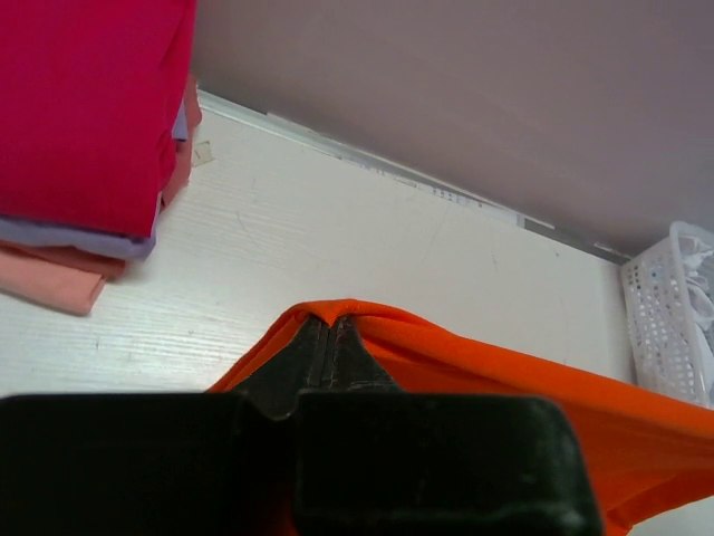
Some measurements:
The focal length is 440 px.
The z-distance from the camera to the magenta-pink shirt seen at (89, 101) is 26.8 centimetres.
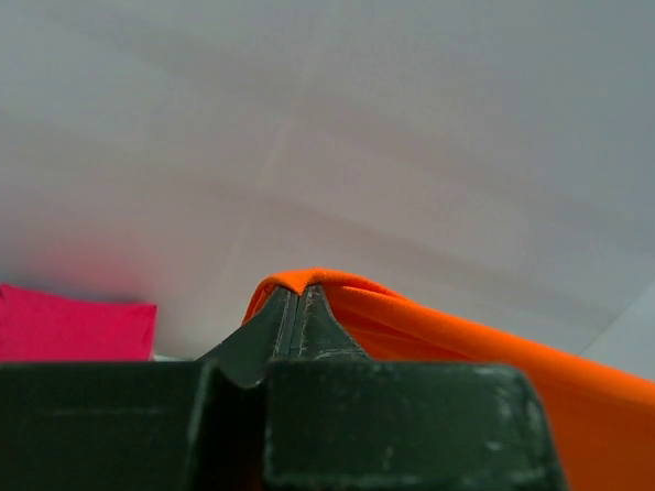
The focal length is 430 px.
The z-distance from the camera to the magenta-pink shirt seen at (62, 324) is 64.6 centimetres.
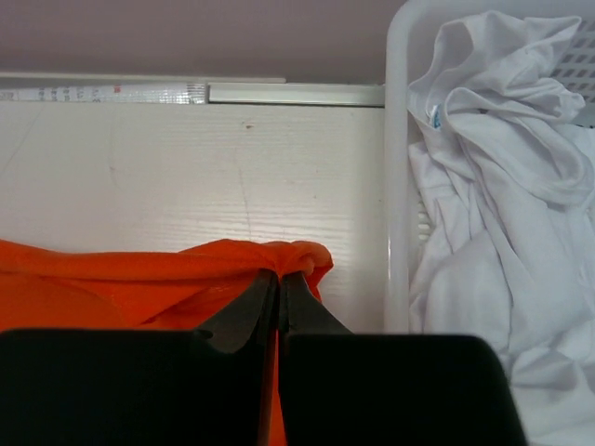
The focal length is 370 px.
The z-distance from the camera to the basket seen at (399, 186) is 22.4 centimetres.
